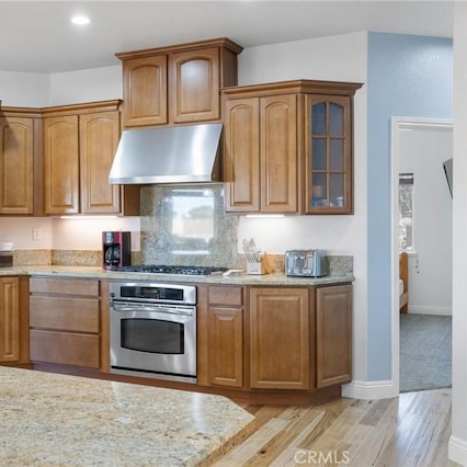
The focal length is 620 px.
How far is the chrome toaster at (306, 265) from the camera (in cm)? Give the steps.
Opposite edges: (284, 263), (328, 263)
True span ≈ 31.4 cm
Span in the image = 328 - 284 = 44 px
Depth = focal length * true span / span in the image = 620 * 31.4 / 44 = 442.5 cm
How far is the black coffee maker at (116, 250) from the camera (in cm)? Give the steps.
Opposite edges: (116, 231), (116, 269)
True span ≈ 32.0 cm
Span in the image = 269 - 231 = 38 px
Depth = focal length * true span / span in the image = 620 * 32.0 / 38 = 522.1 cm
